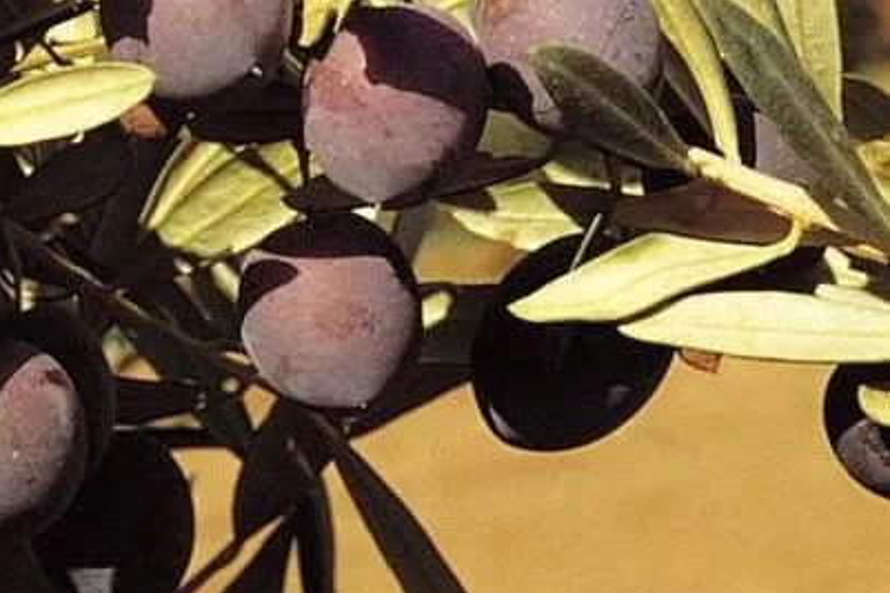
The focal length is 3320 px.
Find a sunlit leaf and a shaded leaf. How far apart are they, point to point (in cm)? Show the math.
Sunlit leaf: at (644, 276), depth ≈ 37.8 cm
Shaded leaf: at (427, 589), depth ≈ 46.2 cm
Offset across the image ≈ 5.2 cm
Depth offset = 46.2 − 37.8 = 8.4 cm
Straight-line distance = √(offset across the image² + depth offset²) = √(5.2² + 8.4²) = 9.9 cm
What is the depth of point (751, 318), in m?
0.381
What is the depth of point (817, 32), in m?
0.416
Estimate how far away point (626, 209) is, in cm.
39.5
